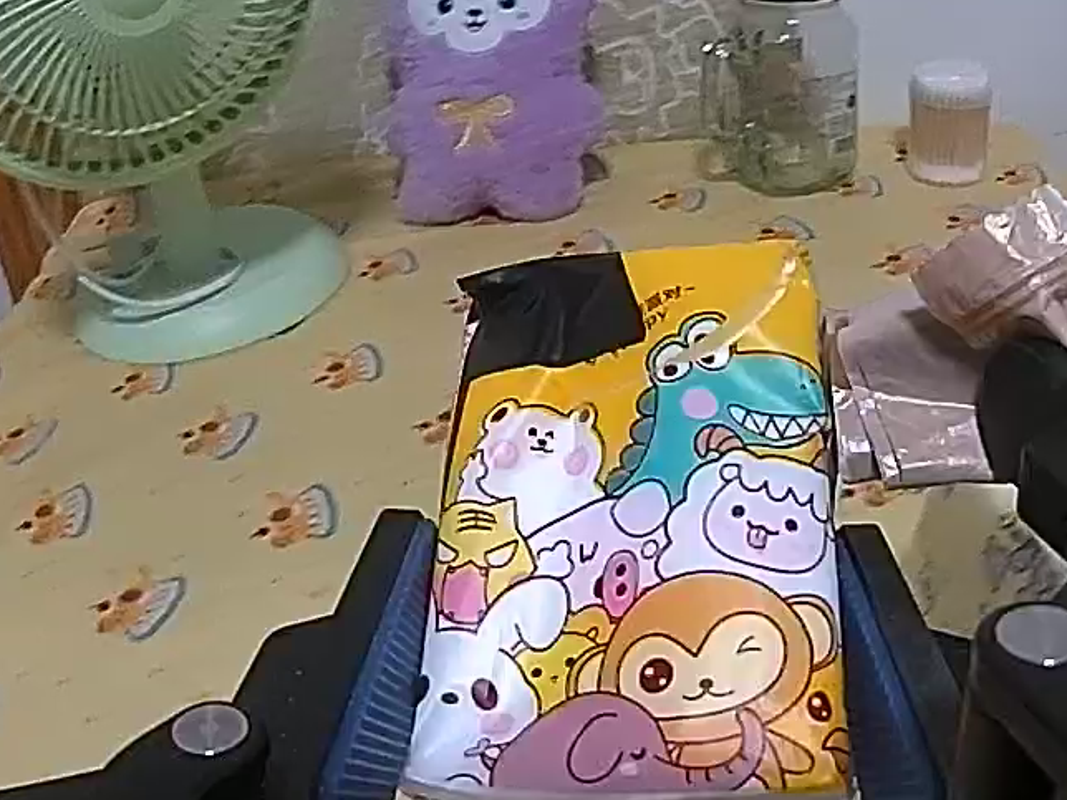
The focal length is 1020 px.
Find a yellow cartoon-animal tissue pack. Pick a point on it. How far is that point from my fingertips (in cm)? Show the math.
Where the fingertips would meet: pixel (619, 542), depth ≈ 13.1 cm
Yellow cartoon-animal tissue pack: pixel (653, 525), depth ≈ 10.9 cm
Forward = object depth − fingertip depth = 10.9 − 13.1 = -2.2 cm
Right of the fingertips ≈ 0.4 cm
Down from the fingertips ≈ -0.8 cm
Total distance = √(forward² + right² + down²) = √((-2.2)² + 0.4² + (-0.8)²) = 2.4 cm
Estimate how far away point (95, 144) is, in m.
0.431
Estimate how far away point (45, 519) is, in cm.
39.8
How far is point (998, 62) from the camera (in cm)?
75.9
